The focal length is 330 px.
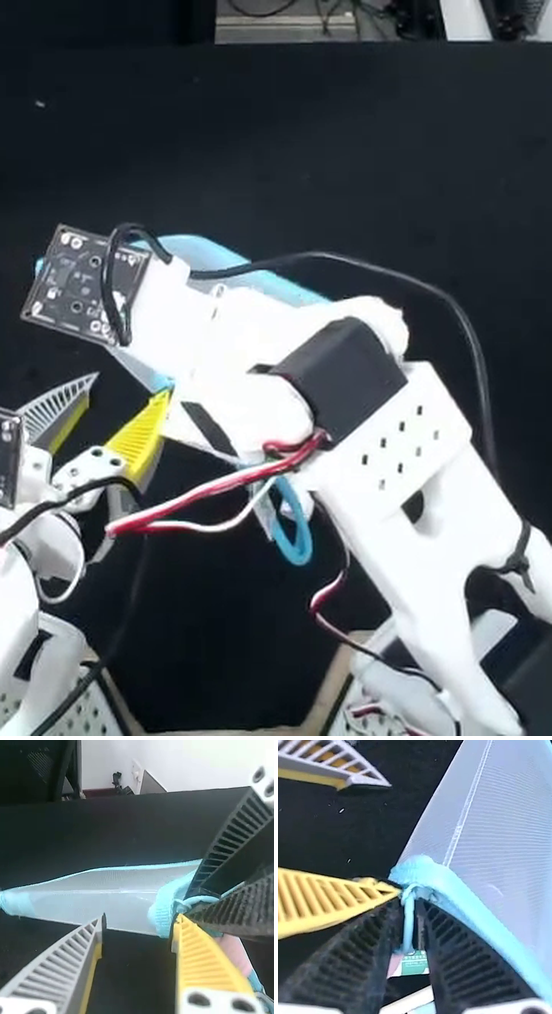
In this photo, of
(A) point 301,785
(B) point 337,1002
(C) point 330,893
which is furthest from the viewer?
(A) point 301,785

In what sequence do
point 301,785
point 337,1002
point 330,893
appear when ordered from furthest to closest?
point 301,785 → point 330,893 → point 337,1002

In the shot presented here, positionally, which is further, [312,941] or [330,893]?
[312,941]

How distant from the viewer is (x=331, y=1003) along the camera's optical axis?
0.260 ft

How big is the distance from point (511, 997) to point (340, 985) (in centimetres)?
4.3

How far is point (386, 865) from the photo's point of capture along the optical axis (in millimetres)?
279

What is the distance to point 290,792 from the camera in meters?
0.261

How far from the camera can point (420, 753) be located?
0.276m

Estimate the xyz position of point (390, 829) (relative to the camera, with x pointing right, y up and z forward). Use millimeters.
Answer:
(-20, 40, 276)

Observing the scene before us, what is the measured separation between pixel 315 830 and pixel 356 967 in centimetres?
19.7

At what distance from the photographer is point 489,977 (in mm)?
92

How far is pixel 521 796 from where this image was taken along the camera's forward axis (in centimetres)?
25.9

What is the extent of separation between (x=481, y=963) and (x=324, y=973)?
0.143 feet

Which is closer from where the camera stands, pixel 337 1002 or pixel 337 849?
pixel 337 1002

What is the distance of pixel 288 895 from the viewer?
96mm

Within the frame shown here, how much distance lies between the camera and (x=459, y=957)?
0.329 feet

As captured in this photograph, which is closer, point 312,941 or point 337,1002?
point 337,1002

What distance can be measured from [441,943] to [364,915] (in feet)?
0.093

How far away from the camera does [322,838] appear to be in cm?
26.8

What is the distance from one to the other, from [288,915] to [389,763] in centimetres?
20.4

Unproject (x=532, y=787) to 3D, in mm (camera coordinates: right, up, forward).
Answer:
(96, 73, 266)

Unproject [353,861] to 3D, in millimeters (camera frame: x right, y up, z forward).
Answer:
(-50, 13, 274)

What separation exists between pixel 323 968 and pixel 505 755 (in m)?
0.231
